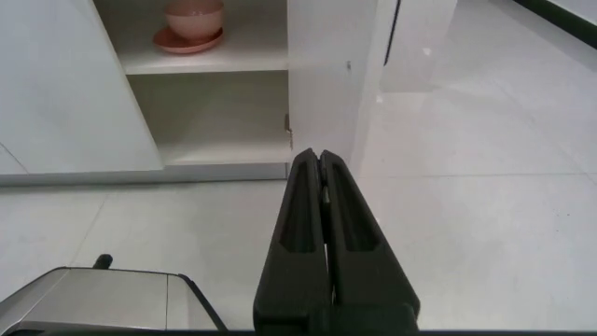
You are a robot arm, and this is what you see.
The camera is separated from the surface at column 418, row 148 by 108.6 centimetres.
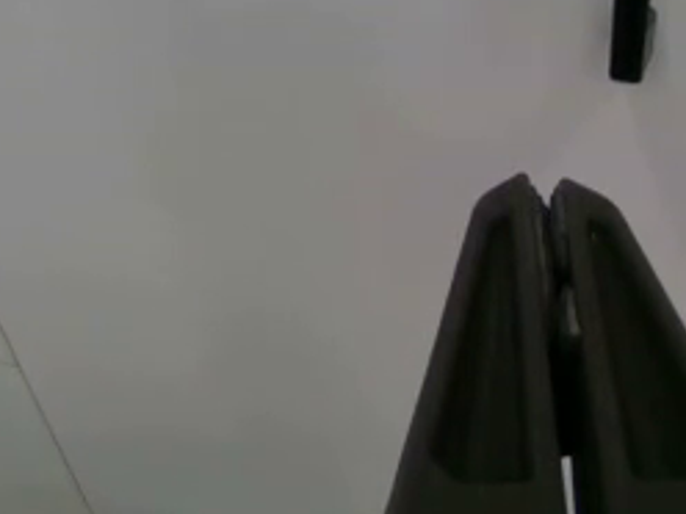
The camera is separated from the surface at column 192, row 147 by 39.3 centimetres.
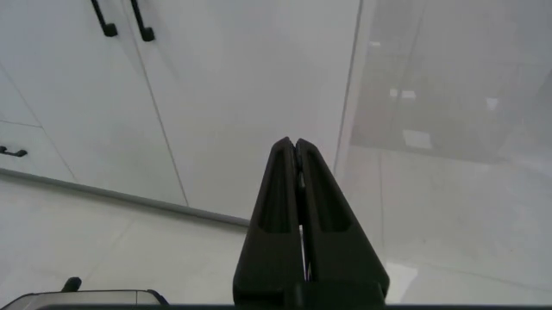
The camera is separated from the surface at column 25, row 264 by 79.6 centimetres.
